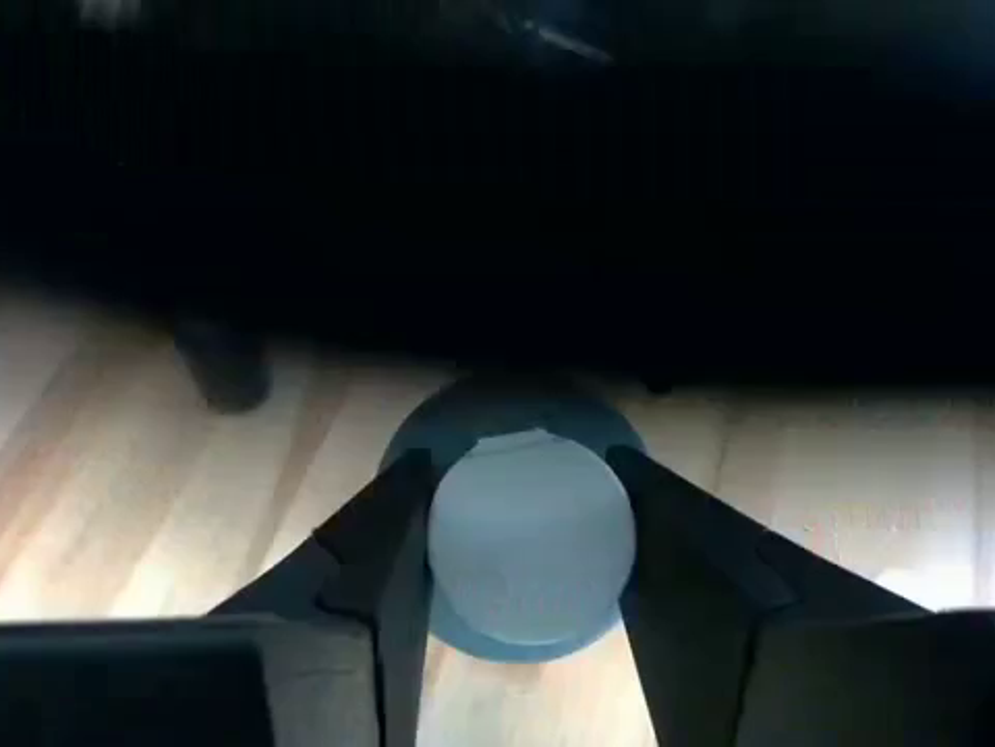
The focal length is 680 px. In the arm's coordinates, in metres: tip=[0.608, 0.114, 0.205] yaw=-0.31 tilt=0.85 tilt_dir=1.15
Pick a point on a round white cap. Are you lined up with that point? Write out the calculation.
Round white cap: pixel (533, 542)
Where the gripper would land if lowered straight down: (535, 482)
Error right in the picture ~ -0.006 m
Error up in the picture ~ -0.014 m
Picture right, in the arm's axes = (cos(yaw), sin(yaw)) = (cos(-0.31), sin(-0.31)) = (0.952, -0.305)
Picture up, in the arm's axes = (-sin(yaw), cos(yaw)) = (0.305, 0.952)
Move = error right * picture right + error up * picture up = -0.006 * (0.952, -0.305) + (-0.014) * (0.305, 0.952) = (-0.010, -0.011) m
New position = tip + move = (0.608, 0.114) + (-0.010, -0.011) = (0.598, 0.103) m
Distance to move = sqrt((-0.010)**2 + (-0.011)**2) = 0.015 m
Lined up (within 0.02 m)? 0.015 < 0.02, so yes
